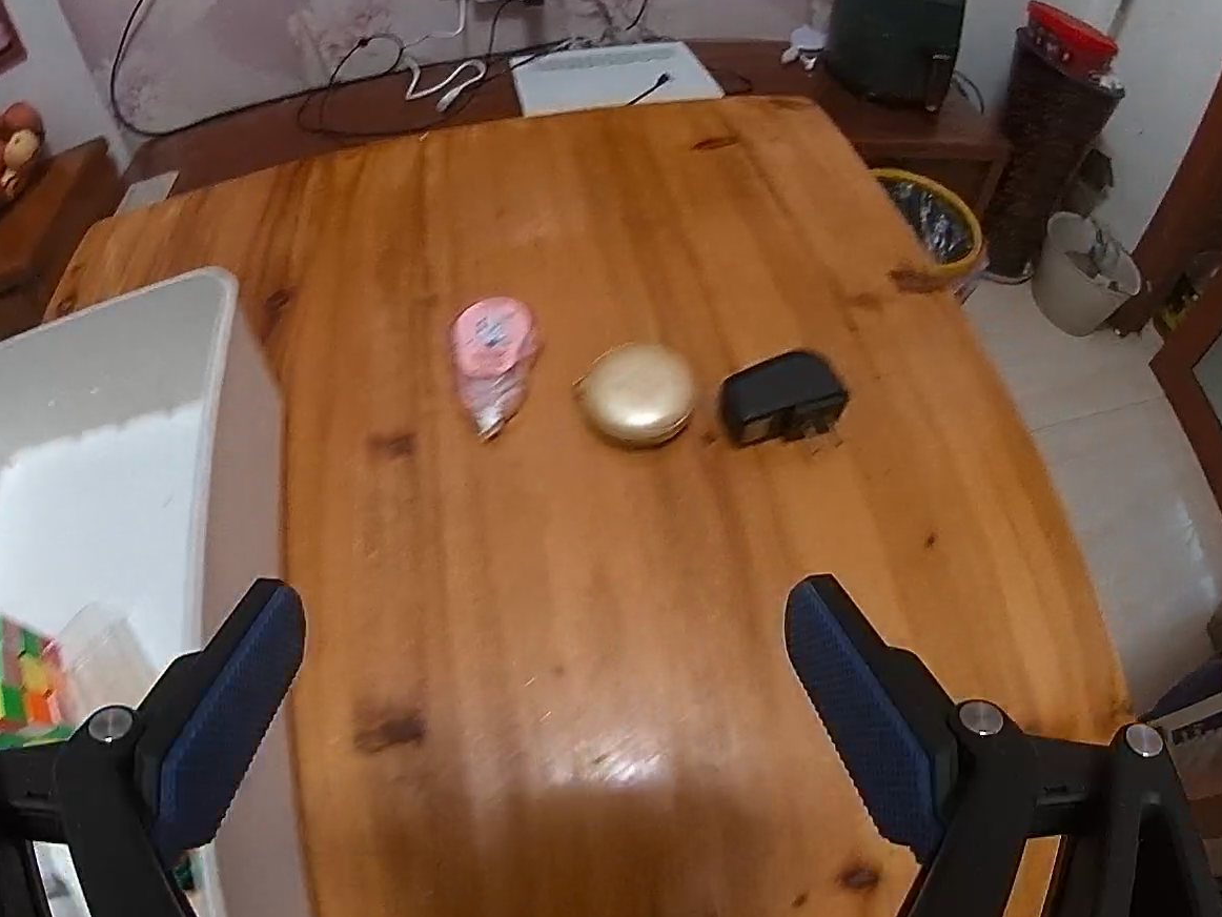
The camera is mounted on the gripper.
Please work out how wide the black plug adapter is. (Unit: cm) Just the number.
4.1

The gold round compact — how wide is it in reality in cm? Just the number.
5.6

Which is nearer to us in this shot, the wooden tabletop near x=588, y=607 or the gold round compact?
wooden tabletop

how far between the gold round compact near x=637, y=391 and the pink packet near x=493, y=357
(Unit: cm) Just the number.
7.5

